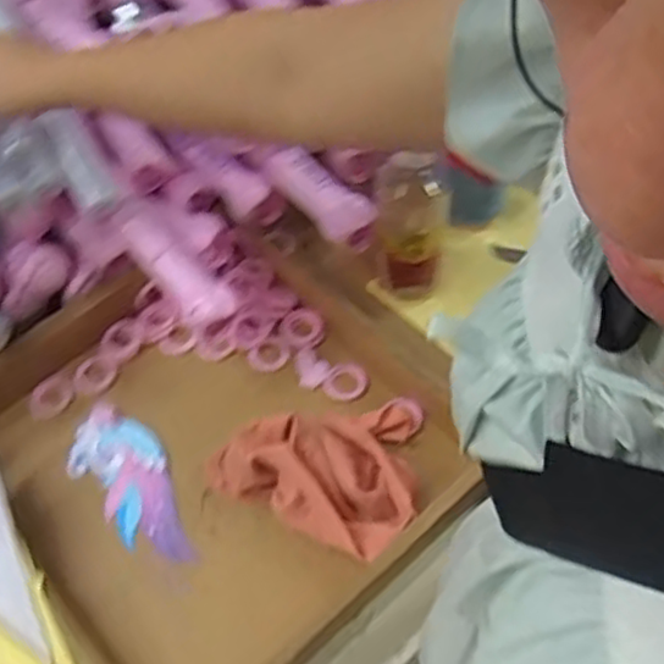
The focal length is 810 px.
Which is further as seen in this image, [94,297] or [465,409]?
[94,297]

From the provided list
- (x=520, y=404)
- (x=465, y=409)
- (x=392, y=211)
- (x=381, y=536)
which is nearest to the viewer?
(x=520, y=404)

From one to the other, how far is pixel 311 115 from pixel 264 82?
0.040 m

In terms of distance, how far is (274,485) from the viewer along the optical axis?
0.673m

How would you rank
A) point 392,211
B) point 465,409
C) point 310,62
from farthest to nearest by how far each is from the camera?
1. point 392,211
2. point 310,62
3. point 465,409

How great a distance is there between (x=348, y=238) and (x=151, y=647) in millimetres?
380

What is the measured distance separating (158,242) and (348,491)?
0.887 ft

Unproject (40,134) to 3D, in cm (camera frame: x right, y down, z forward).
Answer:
(-23.7, -16.1, 66.9)

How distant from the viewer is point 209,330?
70.1 centimetres

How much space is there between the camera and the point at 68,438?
733 millimetres

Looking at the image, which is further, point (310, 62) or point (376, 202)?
point (376, 202)

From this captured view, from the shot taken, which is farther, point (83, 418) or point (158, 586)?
point (83, 418)

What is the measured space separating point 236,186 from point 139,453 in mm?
267

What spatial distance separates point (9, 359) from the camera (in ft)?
2.379

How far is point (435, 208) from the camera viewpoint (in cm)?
70.9

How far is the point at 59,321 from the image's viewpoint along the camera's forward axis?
0.744 meters

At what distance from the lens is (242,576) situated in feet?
2.141

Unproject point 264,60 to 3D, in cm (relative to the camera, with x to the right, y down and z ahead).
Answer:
(-3.9, -15.7, 47.5)

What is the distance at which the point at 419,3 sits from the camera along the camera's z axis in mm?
389

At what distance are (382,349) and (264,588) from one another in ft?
0.740

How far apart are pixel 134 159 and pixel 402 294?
0.919 feet

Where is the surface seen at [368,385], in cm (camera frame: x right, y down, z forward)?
(3.3, 4.9, 74.7)

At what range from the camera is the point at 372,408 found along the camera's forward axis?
729 mm
